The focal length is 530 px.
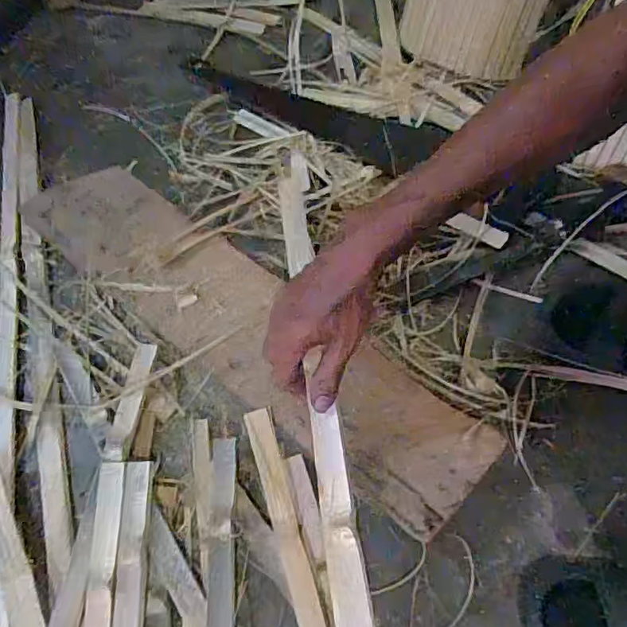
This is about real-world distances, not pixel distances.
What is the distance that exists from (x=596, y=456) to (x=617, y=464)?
0.059 ft

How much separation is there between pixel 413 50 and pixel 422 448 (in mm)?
576

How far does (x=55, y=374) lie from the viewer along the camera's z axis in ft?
1.767

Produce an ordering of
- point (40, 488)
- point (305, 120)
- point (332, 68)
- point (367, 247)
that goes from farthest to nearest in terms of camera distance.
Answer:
point (332, 68) → point (305, 120) → point (367, 247) → point (40, 488)

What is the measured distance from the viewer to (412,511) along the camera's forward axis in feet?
1.422

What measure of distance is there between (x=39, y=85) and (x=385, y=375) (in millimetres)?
671

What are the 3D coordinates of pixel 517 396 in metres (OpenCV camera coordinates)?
(0.199, 0.081, 0.516)

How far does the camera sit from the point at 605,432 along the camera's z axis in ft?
1.618

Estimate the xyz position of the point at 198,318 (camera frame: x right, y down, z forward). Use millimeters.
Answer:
(-114, 5, 526)

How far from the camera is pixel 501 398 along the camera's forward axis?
51.5 cm

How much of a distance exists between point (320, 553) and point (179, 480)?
0.494ft

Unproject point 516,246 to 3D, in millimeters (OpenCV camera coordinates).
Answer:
(229, -76, 596)

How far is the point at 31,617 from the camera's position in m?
0.429

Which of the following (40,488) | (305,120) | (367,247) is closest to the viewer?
(40,488)

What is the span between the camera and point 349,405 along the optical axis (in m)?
0.486

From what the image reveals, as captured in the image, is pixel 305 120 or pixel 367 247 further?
pixel 305 120

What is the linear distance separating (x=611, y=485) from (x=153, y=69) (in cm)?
79.6

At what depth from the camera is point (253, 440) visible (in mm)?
473

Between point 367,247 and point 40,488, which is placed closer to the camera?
point 40,488

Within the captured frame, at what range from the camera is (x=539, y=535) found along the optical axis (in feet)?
1.523

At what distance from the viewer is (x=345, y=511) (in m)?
0.405

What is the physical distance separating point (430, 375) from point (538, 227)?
0.224m

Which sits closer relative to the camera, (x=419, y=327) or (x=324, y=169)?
(x=419, y=327)
